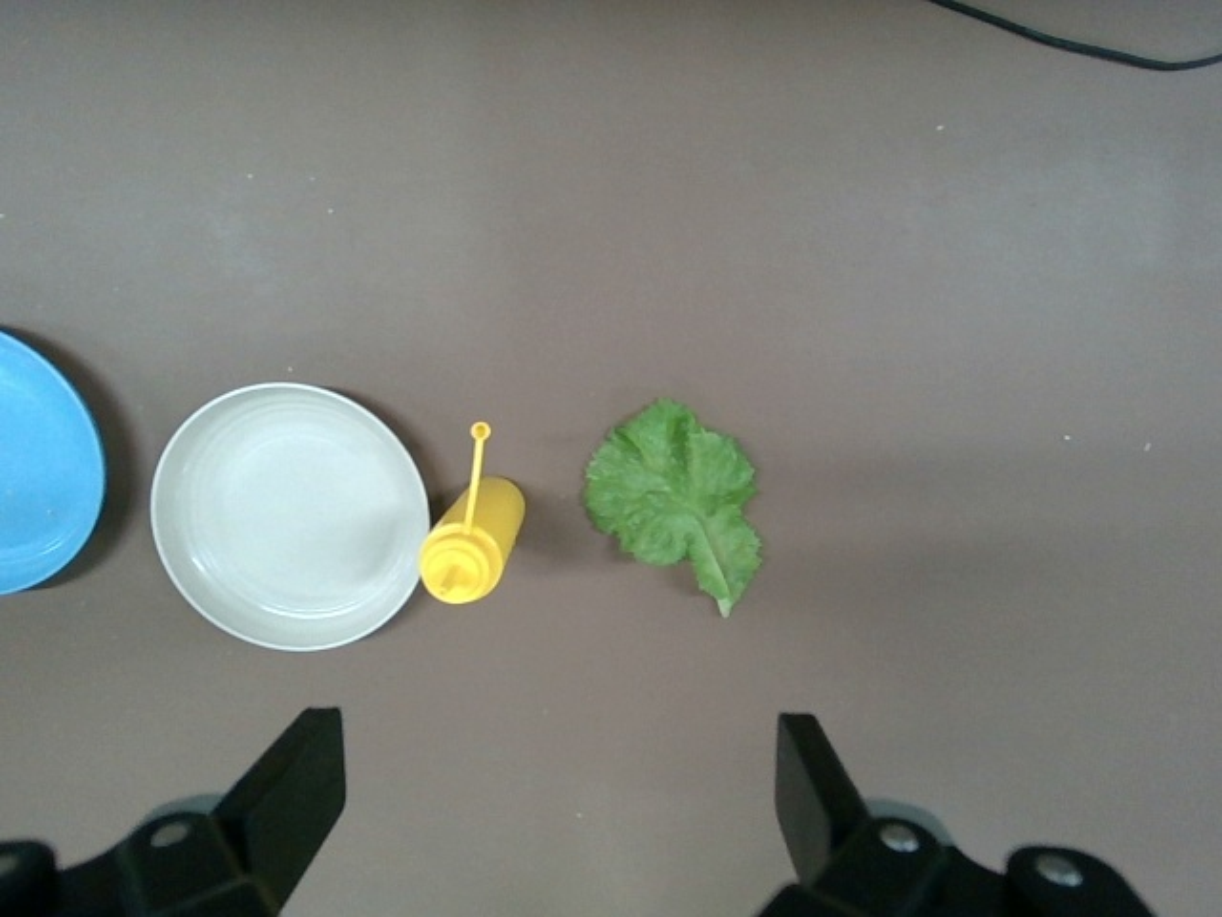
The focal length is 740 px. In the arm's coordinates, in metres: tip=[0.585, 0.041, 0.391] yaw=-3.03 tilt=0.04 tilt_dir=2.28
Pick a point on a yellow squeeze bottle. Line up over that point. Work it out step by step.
Yellow squeeze bottle: at (468, 545)
Where the gripper would land: (583, 463)
Gap right in the image ≈ -0.062 m
Gap up in the image ≈ -0.021 m
Image right, in the arm's axes = (cos(yaw), sin(yaw)) = (cos(-3.03), sin(-3.03)) = (-0.994, -0.111)
Image up, in the arm's axes = (-sin(yaw), cos(yaw)) = (0.111, -0.994)
Move = gap right × image right + gap up × image up = -0.062 × (-0.994, -0.111) + (-0.021) × (0.111, -0.994) = (0.059, 0.028) m
New position = tip + move = (0.585, 0.041) + (0.059, 0.028) = (0.644, 0.069) m
Distance to move = √(0.059² + 0.028²) = 0.065 m
Lined up already (within 0.02 m)? 0.065 ≥ 0.02, so no
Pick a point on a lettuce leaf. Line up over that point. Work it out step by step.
Lettuce leaf: at (669, 482)
Where the gripper would land: (583, 463)
Gap right in the image ≈ 0.063 m
Gap up in the image ≈ -0.013 m
Image right, in the arm's axes = (cos(yaw), sin(yaw)) = (cos(-3.03), sin(-3.03)) = (-0.994, -0.111)
Image up, in the arm's axes = (-sin(yaw), cos(yaw)) = (0.111, -0.994)
Move = gap right × image right + gap up × image up = 0.063 × (-0.994, -0.111) + (-0.013) × (0.111, -0.994) = (-0.064, 0.006) m
New position = tip + move = (0.585, 0.041) + (-0.064, 0.006) = (0.521, 0.047) m
Distance to move = √((-0.064)² + 0.006²) = 0.064 m
Lined up already (within 0.02 m)? 0.064 ≥ 0.02, so no
